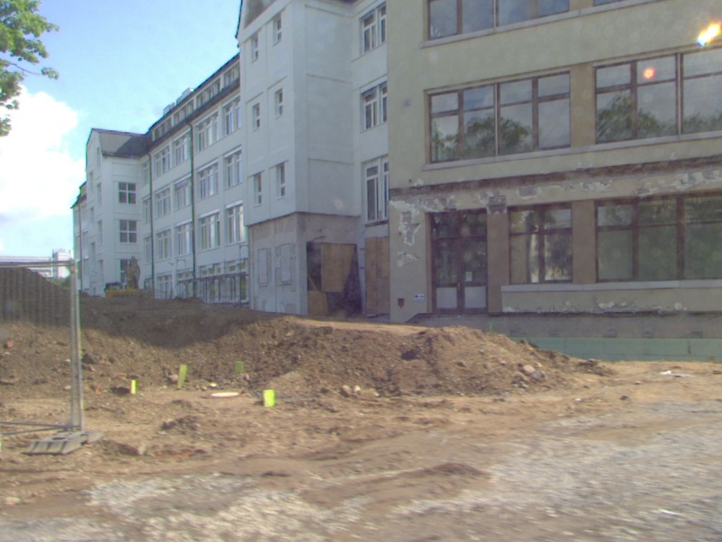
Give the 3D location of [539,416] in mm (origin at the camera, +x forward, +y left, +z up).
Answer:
(9495, -2562, -2005)

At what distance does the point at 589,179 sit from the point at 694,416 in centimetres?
1359

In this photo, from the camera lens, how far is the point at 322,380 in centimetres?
1231

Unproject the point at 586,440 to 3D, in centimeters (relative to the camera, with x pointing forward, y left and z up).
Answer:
(783, -269, -193)

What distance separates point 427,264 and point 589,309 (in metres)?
6.07

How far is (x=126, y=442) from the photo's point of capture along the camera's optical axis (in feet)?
25.7

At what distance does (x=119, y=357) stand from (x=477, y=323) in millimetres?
13145

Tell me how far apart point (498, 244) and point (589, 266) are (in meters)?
3.16

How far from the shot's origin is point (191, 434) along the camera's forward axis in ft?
26.3

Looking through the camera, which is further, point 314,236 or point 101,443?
point 314,236

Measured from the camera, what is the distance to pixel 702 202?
67.3 feet

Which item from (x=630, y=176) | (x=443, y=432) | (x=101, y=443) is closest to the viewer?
(x=101, y=443)

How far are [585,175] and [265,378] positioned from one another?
14.0 m

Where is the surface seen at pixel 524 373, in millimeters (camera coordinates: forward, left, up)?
(12065, -2973, -1782)

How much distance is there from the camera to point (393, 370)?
12395mm

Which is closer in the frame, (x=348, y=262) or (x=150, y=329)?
(x=150, y=329)

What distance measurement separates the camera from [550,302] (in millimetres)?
21956

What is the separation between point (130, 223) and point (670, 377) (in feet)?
245

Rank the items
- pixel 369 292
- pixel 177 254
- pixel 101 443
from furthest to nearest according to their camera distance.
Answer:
pixel 177 254
pixel 369 292
pixel 101 443

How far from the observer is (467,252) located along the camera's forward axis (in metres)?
30.0

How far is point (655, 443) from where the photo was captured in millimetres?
7399

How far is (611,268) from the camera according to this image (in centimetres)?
2662

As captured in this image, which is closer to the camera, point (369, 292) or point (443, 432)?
point (443, 432)
